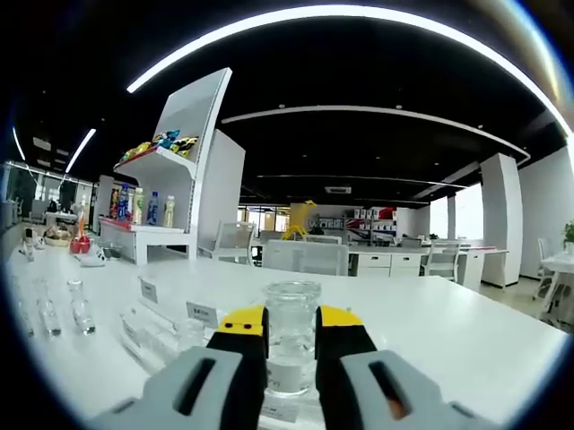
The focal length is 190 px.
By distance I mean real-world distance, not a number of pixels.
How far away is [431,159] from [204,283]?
4.570 meters

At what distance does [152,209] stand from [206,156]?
49.1cm

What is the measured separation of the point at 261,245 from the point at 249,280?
173.0 cm

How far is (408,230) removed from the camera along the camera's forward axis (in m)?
4.848

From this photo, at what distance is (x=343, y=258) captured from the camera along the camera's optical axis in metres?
0.949

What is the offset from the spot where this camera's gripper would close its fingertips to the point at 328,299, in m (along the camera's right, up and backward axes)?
(0.094, -0.207, -0.412)

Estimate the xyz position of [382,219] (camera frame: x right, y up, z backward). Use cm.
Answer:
(250.3, -10.2, -498.4)

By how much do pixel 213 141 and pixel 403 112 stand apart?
2999 millimetres

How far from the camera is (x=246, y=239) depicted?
2022 millimetres

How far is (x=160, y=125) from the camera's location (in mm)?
1157

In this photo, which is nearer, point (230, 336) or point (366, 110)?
point (230, 336)

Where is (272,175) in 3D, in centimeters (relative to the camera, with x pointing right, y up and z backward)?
(-64.4, 115.6, -529.8)

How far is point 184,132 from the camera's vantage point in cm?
102.6

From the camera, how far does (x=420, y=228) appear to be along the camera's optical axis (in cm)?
473.1

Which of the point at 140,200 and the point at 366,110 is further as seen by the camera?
the point at 366,110

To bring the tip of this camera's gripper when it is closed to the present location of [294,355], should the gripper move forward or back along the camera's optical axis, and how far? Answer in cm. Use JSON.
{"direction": "back", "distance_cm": 3.0}

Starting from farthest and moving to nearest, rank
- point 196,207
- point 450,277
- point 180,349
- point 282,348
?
point 450,277, point 196,207, point 180,349, point 282,348

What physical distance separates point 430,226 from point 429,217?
0.281 meters

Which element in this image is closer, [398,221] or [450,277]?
[450,277]

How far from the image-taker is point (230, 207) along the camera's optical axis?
3359 mm

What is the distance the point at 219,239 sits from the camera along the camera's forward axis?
1.781 metres

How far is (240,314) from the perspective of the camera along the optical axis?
90 millimetres

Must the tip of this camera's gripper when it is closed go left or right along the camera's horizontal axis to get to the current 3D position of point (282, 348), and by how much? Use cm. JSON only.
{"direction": "left", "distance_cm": 1.9}

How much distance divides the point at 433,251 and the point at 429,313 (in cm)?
199.1

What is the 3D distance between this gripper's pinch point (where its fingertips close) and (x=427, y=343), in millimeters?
329

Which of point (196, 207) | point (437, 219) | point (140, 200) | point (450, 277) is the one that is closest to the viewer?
point (140, 200)

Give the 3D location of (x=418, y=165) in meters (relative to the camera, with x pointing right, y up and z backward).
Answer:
(2.918, 1.187, -3.654)
